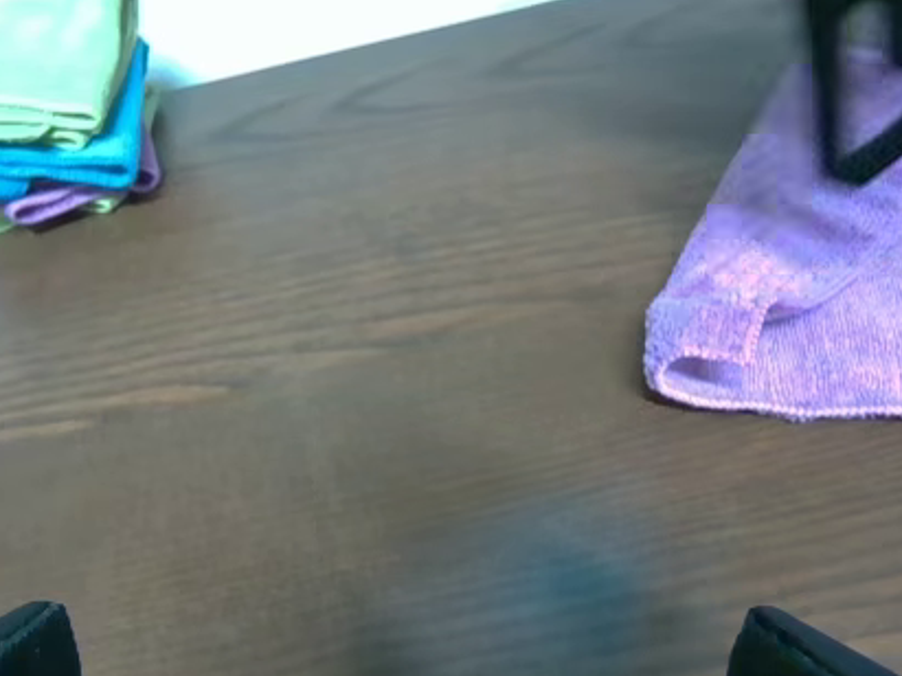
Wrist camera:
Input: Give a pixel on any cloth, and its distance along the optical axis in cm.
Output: x=896, y=323, 29 cm
